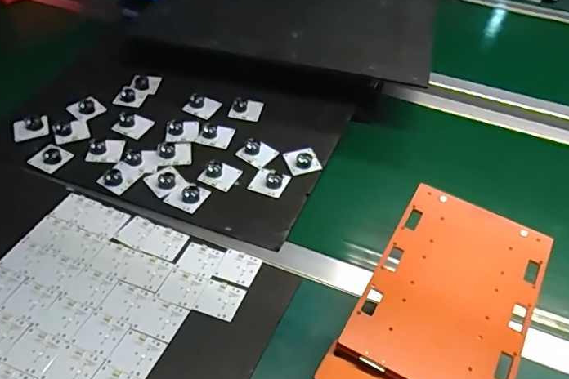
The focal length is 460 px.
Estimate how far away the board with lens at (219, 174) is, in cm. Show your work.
Edge pixels: (204, 169), (236, 183)
Real span: about 4.9 cm
Span in pixels = sqrt((236 - 204)^2 + (183 - 169)^2) = 35 px
Depth = focal length * real span / span in pixels = 460 * 4.9 / 35 = 64.4 cm
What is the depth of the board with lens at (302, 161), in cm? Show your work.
Edge pixels: (287, 166), (318, 159)
Real span: about 4.7 cm
Span in pixels = sqrt((318 - 287)^2 + (166 - 159)^2) = 32 px
Depth = focal length * real span / span in pixels = 460 * 4.7 / 32 = 67.6 cm
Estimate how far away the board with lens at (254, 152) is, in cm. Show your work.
Edge pixels: (235, 155), (278, 152)
Real span: about 6.4 cm
Span in pixels = sqrt((278 - 235)^2 + (155 - 152)^2) = 43 px
Depth = focal length * real span / span in pixels = 460 * 6.4 / 43 = 68.5 cm
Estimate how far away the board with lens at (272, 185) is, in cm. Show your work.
Edge pixels: (253, 177), (285, 188)
Real span: about 4.7 cm
Span in pixels = sqrt((285 - 253)^2 + (188 - 177)^2) = 34 px
Depth = focal length * real span / span in pixels = 460 * 4.7 / 34 = 63.6 cm
